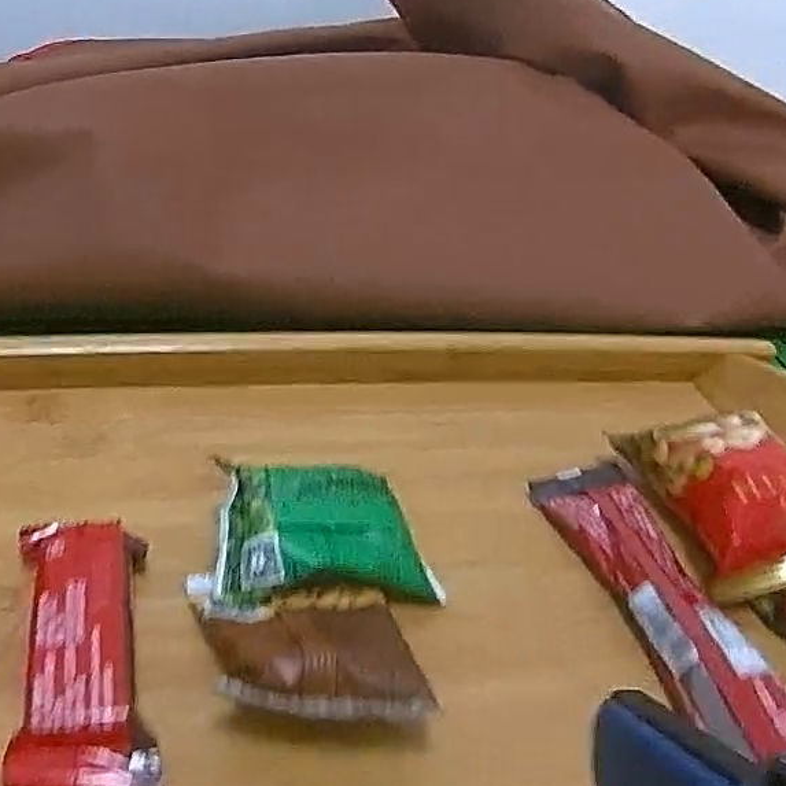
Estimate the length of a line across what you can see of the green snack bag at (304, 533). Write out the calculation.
Real span ~ 5.5 cm
Endpoints: (220, 533), (410, 533)
Span in pixels = 410 - 220 = 190 px
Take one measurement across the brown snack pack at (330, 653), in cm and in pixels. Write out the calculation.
Real span ~ 5.1 cm
Endpoints: (210, 648), (413, 658)
Span in pixels = sqrt((413 - 210)**2 + (658 - 648)**2) = 203 px
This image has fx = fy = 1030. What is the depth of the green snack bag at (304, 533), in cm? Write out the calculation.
Depth = focal length * real span / span in pixels = 1030 * 5.5 / 190 = 29.8 cm
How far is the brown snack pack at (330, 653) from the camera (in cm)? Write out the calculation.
Depth = focal length * real span / span in pixels = 1030 * 5.1 / 203 = 25.9 cm
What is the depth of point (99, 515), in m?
0.319
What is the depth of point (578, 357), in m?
0.406
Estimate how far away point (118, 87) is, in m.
0.446
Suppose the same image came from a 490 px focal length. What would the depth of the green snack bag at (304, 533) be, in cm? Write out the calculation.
Depth = focal length * real span / span in pixels = 490 * 5.5 / 190 = 14.2 cm
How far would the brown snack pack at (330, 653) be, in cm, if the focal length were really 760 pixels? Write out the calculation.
Depth = focal length * real span / span in pixels = 760 * 5.1 / 203 = 19.1 cm
